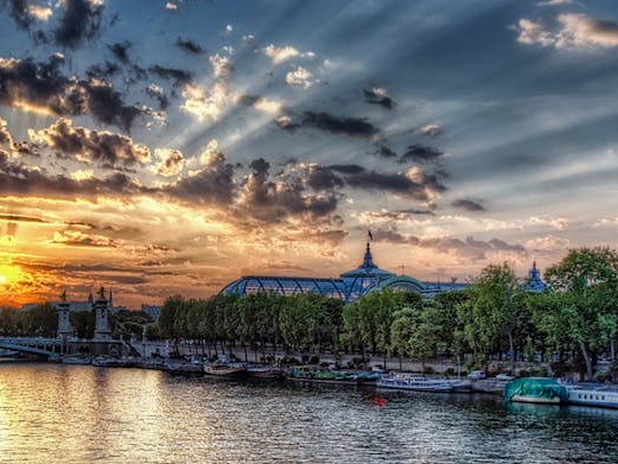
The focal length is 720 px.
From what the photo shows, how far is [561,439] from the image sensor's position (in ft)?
243

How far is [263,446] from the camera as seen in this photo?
64.8 m

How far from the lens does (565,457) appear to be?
2527 inches

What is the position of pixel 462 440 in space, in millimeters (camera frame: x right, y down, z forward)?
(14413, 20383, 71472)

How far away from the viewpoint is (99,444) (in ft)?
207

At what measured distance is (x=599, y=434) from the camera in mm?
77814

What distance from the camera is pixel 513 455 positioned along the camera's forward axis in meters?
64.5

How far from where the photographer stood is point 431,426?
81.3 m

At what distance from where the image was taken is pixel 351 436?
7288cm

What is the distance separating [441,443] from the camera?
228ft

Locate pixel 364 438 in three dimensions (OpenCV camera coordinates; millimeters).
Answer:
(5266, 20441, 71145)
